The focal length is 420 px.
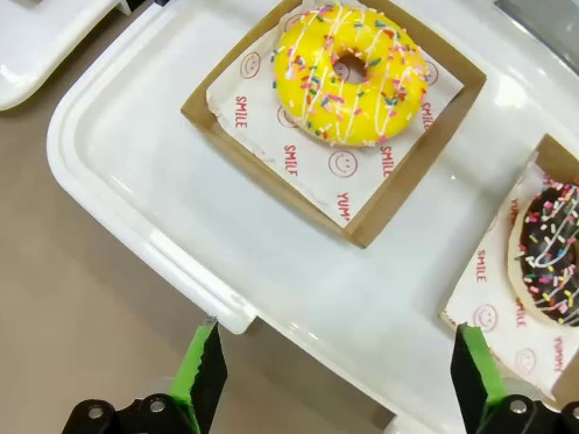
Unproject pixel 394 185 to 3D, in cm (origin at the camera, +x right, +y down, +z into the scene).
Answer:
(6.2, -1.9, 24.5)

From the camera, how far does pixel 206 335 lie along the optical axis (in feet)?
0.454

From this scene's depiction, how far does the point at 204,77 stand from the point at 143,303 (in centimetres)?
14.5

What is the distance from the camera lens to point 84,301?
0.243 meters

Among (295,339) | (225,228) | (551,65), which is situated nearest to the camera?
(295,339)

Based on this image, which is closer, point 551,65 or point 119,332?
point 119,332

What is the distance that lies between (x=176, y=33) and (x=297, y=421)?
0.841ft

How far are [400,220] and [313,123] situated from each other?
0.259 ft

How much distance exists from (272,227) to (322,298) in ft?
0.167

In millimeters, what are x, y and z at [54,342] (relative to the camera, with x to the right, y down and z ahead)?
(-153, 80, 238)

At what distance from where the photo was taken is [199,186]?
0.250 meters

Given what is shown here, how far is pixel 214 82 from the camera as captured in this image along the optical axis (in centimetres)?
23.8

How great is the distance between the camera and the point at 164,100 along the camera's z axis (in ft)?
0.833

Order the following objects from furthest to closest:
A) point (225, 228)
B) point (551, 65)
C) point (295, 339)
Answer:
1. point (551, 65)
2. point (225, 228)
3. point (295, 339)

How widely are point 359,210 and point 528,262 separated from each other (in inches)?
4.22

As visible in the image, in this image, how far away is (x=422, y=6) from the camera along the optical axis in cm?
27.9

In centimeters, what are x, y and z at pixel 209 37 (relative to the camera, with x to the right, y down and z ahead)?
(-5.4, -11.7, 25.8)

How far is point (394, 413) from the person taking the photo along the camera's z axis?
240 mm

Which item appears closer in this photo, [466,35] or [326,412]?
[326,412]

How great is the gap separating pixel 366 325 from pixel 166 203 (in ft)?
0.455

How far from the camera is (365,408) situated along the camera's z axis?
24.1cm

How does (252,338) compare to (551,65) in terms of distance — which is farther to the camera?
(551,65)

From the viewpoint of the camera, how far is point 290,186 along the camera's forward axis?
9.86 inches
